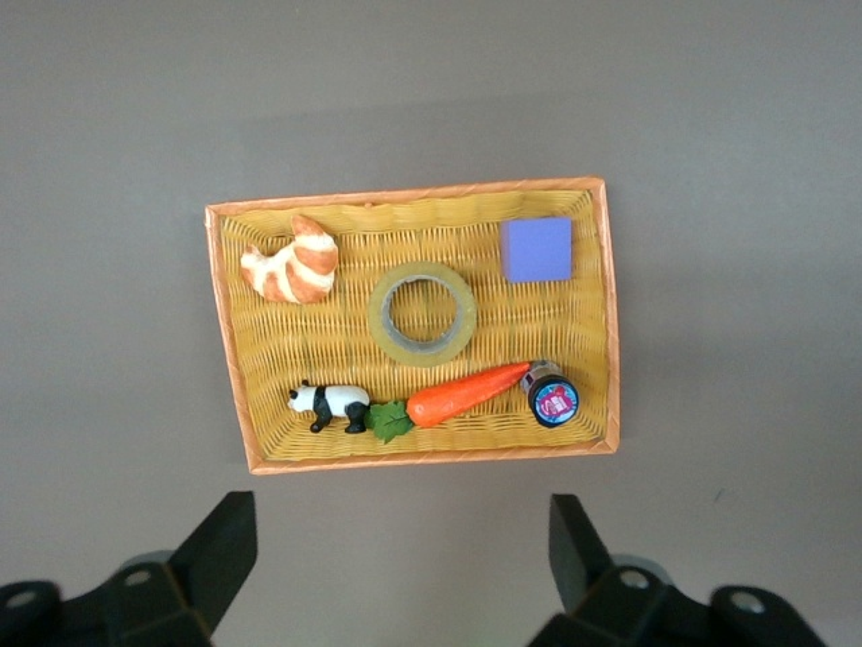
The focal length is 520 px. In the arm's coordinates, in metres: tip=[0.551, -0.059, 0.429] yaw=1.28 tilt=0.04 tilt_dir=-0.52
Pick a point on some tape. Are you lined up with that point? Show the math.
Tape: at (424, 314)
Spot straight below the gripper: (430, 335)
Offset right in the image ≈ -0.005 m
Offset up in the image ≈ 0.024 m
Image right, in the arm's axes = (cos(yaw), sin(yaw)) = (cos(1.28), sin(1.28)) = (0.287, 0.958)
Image up, in the arm's axes = (-sin(yaw), cos(yaw)) = (-0.958, 0.287)
Move = offset right × image right + offset up × image up = -0.005 × (0.287, 0.958) + 0.024 × (-0.958, 0.287) = (-0.024, 0.002) m
Goal = tip + move = (0.551, -0.059) + (-0.024, 0.002) = (0.527, -0.057) m
Distance to move = √((-0.024)² + 0.002²) = 0.024 m
Lined up (within 0.02 m)? 0.024 ≥ 0.02, so no
